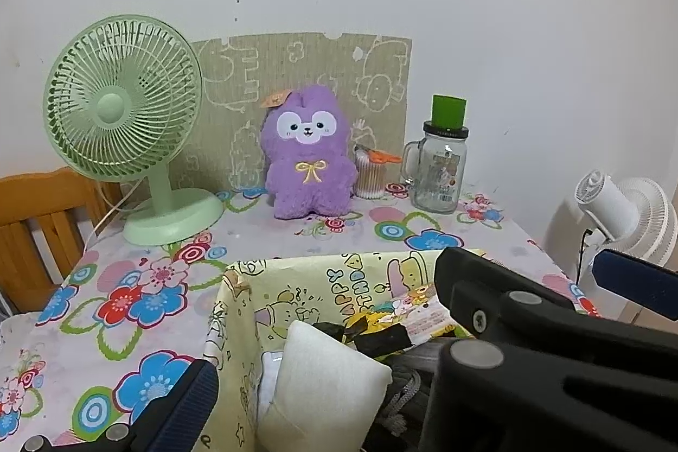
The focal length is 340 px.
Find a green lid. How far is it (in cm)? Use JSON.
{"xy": [448, 110], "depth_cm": 43.5}
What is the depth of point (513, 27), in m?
0.46
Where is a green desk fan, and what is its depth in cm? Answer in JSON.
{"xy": [123, 91], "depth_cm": 26.9}
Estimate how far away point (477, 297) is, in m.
0.07
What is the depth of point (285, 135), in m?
0.46
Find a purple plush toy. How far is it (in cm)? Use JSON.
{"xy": [304, 135], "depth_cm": 46.1}
